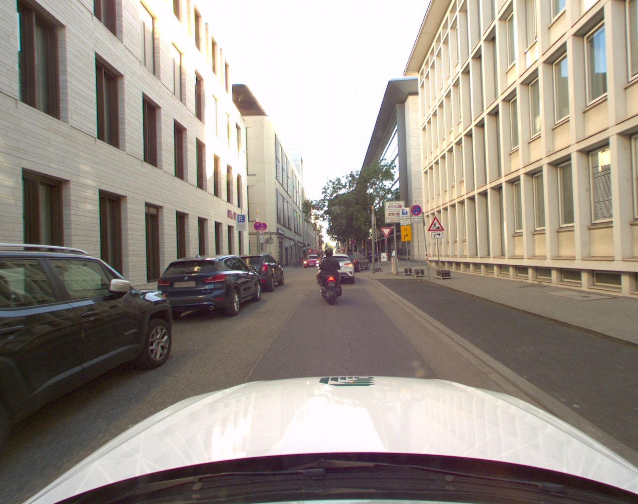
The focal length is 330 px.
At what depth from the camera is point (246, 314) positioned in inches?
348

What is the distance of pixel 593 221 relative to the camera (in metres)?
8.60

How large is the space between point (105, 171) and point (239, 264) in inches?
204

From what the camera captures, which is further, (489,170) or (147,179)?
(489,170)

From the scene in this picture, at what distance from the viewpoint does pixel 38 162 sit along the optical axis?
8376 millimetres

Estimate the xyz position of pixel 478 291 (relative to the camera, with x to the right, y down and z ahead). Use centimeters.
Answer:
(512, 124, 1031)

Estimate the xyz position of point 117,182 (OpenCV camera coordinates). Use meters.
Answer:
(-6.47, -2.22, 11.22)

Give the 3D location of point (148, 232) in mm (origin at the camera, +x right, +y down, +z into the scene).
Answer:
(-6589, -732, 13429)

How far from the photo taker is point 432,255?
74.8ft

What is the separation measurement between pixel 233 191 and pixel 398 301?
17.0m

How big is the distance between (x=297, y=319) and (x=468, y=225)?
479 inches

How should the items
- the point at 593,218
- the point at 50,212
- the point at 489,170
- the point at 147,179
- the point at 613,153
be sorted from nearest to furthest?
the point at 613,153, the point at 593,218, the point at 50,212, the point at 147,179, the point at 489,170

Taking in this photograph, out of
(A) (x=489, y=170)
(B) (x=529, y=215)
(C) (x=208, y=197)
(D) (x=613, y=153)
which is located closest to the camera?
(D) (x=613, y=153)

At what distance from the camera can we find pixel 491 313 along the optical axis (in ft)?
23.9

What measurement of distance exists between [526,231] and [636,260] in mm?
4411

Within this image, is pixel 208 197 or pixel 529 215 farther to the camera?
pixel 208 197

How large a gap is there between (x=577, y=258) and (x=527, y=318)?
3981 mm

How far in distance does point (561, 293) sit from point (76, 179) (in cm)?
1352

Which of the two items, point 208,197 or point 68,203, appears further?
point 208,197

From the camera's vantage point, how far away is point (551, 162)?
9993 mm

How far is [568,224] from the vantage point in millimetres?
9596

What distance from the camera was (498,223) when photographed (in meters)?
13.9

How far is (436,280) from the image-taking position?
570 inches
